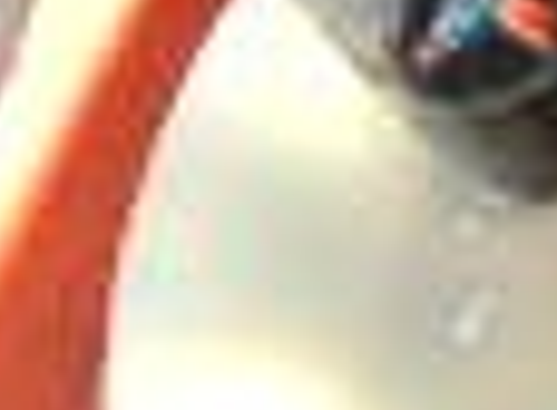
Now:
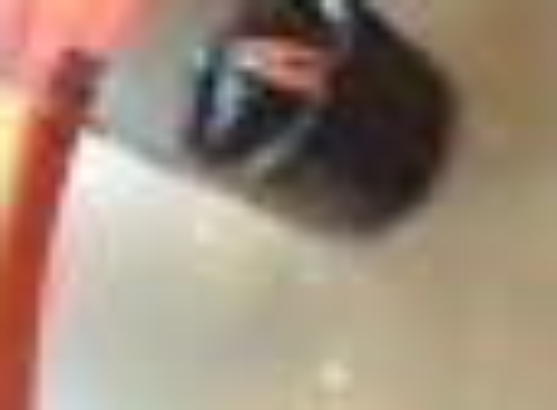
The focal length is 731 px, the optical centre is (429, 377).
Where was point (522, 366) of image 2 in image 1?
out of view
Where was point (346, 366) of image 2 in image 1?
[483, 326]
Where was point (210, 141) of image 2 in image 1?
[416, 65]
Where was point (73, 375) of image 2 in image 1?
[167, 253]
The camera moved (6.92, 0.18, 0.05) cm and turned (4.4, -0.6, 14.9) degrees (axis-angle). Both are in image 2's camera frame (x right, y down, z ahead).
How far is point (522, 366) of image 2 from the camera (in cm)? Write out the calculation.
Match in image 1: out of view, so can't triangulate
Depth by eye ≈ 32.7 cm
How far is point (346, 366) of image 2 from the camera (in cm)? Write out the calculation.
Match in image 1: (483, 326)
Lens distortion: small
Corrected for the turn = (483, 326) rotated by (-4.4, 0.6, -14.9) degrees = (483, 368)
Shift in x = 483 - 346 = 137 px
Pixels from centre = 483 - 429 = 54 px
Depth = (focal length × move right - pixels from centre × move ahead) / shift = (731 × 6.92 - 54 × 0.05) / 137 = (5058.52 - 2.7) / 137 = 5055.82 / 137 = 36.9 cm
